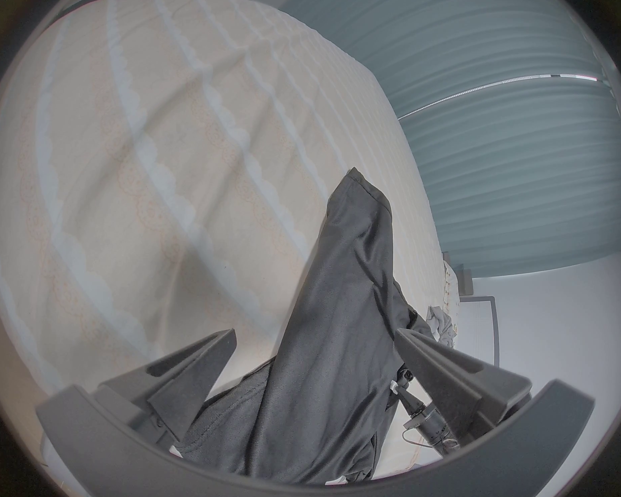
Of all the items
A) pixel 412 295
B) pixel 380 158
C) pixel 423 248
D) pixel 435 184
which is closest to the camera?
pixel 380 158

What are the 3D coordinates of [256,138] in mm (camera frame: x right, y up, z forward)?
(-53, 107, 148)

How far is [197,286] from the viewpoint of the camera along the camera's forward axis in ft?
0.343

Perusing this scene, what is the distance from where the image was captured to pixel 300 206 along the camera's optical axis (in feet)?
0.590

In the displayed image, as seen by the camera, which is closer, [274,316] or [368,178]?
[274,316]

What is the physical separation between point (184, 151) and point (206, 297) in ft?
0.356

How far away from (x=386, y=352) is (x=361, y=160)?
0.359 metres

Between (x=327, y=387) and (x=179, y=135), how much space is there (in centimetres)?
28.2

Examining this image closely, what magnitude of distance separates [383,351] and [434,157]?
148.8 cm

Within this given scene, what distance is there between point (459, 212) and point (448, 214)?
101mm

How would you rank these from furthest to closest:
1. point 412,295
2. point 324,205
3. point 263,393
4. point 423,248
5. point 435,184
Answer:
point 435,184 > point 423,248 > point 412,295 > point 324,205 > point 263,393

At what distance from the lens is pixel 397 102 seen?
0.982m

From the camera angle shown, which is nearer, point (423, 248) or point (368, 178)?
point (368, 178)

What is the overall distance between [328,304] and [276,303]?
0.199ft

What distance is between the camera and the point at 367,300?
24.1cm

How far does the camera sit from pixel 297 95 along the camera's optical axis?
19.9cm

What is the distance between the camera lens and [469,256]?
1.372 meters

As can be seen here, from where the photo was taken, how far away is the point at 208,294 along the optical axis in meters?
0.109

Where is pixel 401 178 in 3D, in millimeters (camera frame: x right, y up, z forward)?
(299, 231, 509)

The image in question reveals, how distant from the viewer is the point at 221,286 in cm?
11.7

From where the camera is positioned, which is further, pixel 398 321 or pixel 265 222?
pixel 398 321

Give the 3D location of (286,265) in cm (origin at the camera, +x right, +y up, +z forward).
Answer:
(-2.2, -1.5, 15.9)

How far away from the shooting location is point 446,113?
84.2 cm
